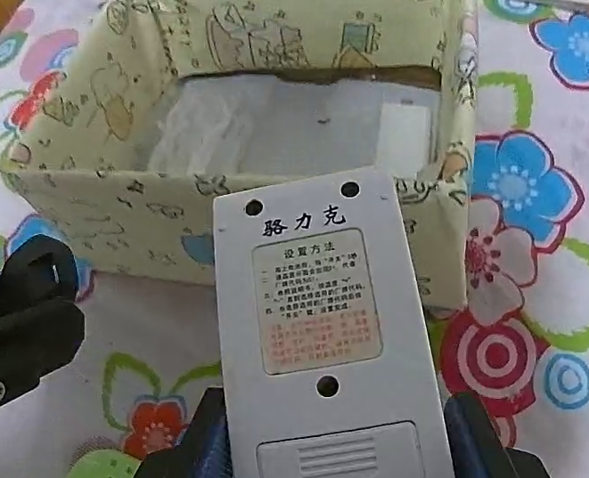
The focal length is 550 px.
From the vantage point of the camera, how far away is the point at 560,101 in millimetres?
304

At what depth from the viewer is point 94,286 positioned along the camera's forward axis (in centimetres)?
29.9

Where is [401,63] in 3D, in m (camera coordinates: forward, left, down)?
(0.303, -0.060, -0.102)

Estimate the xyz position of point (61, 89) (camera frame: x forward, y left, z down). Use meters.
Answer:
(0.247, 0.115, -0.074)

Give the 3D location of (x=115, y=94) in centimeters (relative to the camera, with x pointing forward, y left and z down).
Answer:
(28.5, 10.0, -8.0)

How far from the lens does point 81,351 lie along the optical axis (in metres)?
0.280

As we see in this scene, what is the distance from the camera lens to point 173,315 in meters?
0.281

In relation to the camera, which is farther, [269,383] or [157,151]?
[157,151]

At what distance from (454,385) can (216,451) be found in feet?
0.544

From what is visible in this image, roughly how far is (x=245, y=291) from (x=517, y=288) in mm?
180

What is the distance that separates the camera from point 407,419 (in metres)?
0.100

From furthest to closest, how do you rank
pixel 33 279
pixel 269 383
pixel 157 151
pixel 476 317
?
pixel 157 151, pixel 476 317, pixel 33 279, pixel 269 383

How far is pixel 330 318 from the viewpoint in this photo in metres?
0.112

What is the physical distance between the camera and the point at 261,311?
0.379 ft

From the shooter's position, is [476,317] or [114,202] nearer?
[114,202]

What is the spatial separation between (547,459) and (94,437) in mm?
220

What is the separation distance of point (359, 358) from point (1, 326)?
0.083 metres

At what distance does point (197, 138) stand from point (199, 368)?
0.452 ft

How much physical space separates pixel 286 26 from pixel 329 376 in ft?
0.792

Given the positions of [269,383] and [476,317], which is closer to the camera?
[269,383]

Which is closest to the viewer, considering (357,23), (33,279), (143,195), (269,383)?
(269,383)

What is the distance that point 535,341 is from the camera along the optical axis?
237 mm

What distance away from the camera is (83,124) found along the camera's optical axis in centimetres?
26.1
